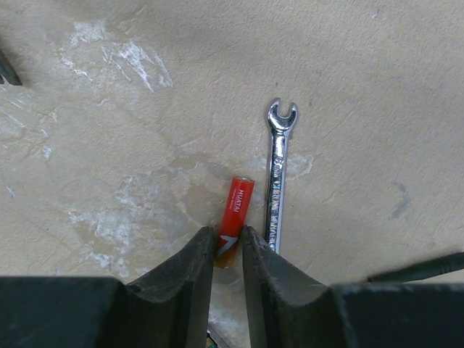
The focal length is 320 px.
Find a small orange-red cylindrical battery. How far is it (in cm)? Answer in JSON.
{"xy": [242, 185], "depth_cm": 14.2}
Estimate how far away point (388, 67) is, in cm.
14.1
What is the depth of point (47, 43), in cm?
13.0
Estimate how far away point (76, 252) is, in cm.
15.0
